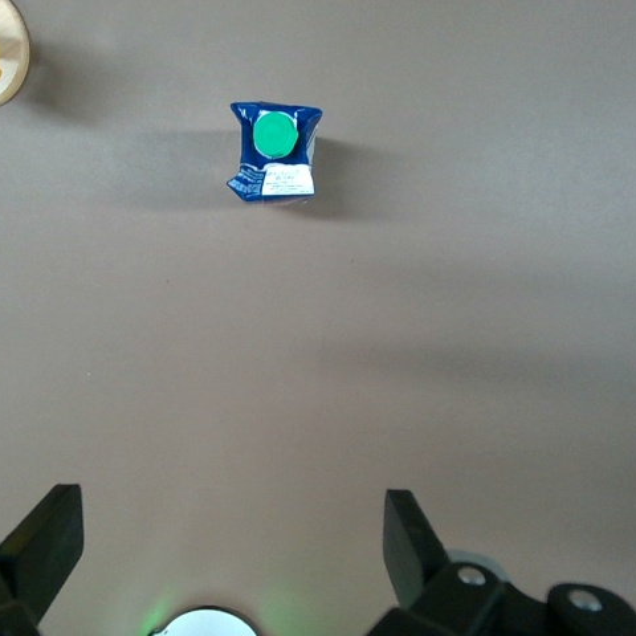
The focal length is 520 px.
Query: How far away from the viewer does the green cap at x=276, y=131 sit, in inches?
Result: 14.6 inches from the camera.
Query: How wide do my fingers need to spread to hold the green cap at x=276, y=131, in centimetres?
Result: 3.2 centimetres
